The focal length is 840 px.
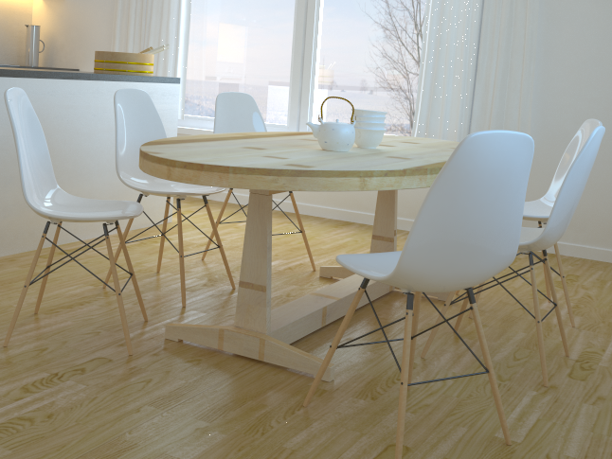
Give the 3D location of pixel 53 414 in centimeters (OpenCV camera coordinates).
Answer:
(-72, 53, 243)

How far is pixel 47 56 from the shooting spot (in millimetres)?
7158

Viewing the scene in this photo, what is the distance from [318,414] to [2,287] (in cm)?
175

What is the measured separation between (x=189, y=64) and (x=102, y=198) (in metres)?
2.13

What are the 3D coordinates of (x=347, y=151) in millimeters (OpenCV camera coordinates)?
(160, -301, 3257)

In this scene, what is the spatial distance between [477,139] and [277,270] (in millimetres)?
2366

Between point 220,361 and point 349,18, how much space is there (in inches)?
142

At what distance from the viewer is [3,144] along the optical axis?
408 centimetres

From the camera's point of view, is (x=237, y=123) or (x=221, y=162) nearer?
(x=221, y=162)

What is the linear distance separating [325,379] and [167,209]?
1.44 metres

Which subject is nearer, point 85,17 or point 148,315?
point 148,315

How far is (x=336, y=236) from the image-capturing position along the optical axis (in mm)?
5461

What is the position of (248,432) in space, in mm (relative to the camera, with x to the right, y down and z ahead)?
(-163, 566, 2434)

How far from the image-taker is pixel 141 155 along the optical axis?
109 inches

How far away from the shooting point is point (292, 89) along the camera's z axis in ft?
20.3

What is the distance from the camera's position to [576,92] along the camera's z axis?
5.25m

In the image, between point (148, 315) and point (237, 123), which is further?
point (237, 123)

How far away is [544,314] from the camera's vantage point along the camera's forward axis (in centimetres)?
396

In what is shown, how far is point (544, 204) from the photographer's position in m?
4.05

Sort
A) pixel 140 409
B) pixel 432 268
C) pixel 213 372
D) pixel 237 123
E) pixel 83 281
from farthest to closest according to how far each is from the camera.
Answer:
1. pixel 237 123
2. pixel 83 281
3. pixel 213 372
4. pixel 140 409
5. pixel 432 268

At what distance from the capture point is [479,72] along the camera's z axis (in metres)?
5.40

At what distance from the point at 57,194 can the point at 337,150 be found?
1100mm

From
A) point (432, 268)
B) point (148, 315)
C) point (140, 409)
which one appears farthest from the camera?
point (148, 315)
